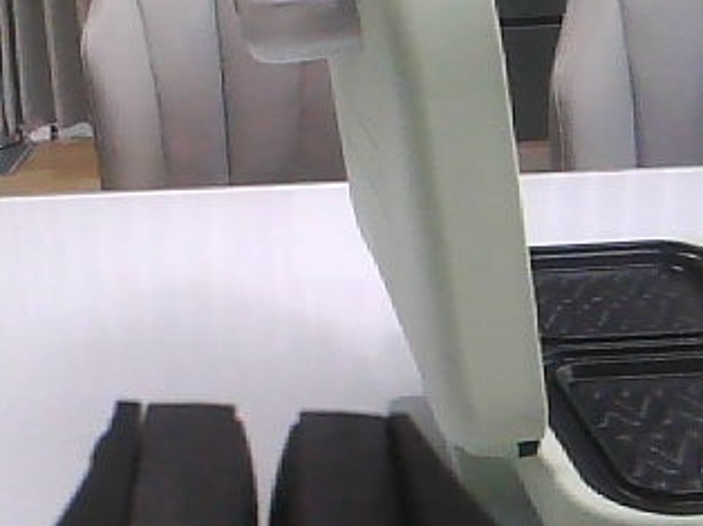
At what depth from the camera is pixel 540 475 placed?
39.8 cm

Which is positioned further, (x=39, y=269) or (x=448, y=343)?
(x=39, y=269)

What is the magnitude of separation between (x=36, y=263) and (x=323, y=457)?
680mm

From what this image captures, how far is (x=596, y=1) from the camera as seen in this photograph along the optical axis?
1.35 m

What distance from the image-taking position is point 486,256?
32.5cm

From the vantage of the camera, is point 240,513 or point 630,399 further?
point 630,399

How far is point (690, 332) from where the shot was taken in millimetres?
503

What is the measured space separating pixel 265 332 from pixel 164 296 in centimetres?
8.8

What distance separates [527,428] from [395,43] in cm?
13.0

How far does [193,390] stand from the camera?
578 mm

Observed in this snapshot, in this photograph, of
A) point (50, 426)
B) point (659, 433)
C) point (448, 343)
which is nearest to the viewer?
point (448, 343)

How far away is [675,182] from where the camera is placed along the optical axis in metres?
0.90

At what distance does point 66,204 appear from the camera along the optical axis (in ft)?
2.86

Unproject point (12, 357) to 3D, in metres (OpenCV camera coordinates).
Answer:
(-0.193, 0.054, 0.617)

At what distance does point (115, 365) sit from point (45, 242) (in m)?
0.22

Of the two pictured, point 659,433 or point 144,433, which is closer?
point 144,433

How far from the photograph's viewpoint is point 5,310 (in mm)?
680

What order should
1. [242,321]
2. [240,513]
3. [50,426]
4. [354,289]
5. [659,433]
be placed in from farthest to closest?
[354,289]
[242,321]
[50,426]
[659,433]
[240,513]

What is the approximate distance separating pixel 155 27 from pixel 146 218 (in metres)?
0.90

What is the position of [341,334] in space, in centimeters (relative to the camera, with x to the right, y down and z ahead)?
(-0.6, 4.2, 64.1)

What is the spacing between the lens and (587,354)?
0.48 meters

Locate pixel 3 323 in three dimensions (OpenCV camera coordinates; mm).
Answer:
(-213, 37, 662)

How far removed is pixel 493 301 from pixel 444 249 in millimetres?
23
